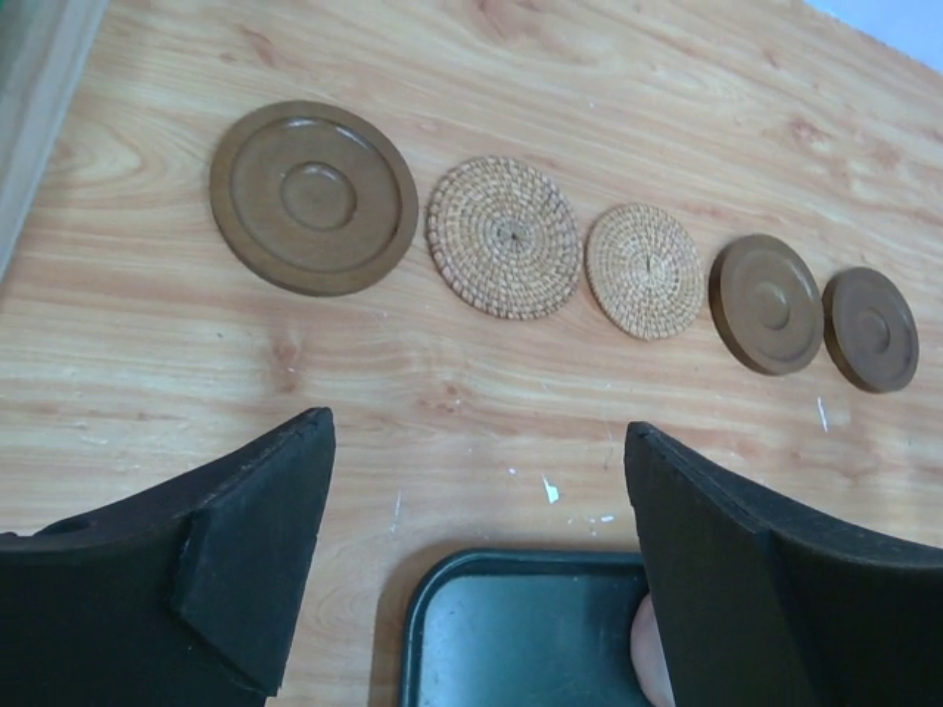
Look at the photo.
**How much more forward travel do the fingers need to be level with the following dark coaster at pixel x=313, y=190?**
It's 7.3 inches.

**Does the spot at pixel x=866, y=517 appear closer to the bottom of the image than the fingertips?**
Yes.

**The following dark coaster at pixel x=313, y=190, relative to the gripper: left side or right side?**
Easy: left.

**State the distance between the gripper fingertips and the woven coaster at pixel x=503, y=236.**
I estimate 8.9 inches.

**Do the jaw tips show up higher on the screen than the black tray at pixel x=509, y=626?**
Yes.

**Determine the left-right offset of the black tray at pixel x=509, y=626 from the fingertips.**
From here, 0.6 inches to the right.

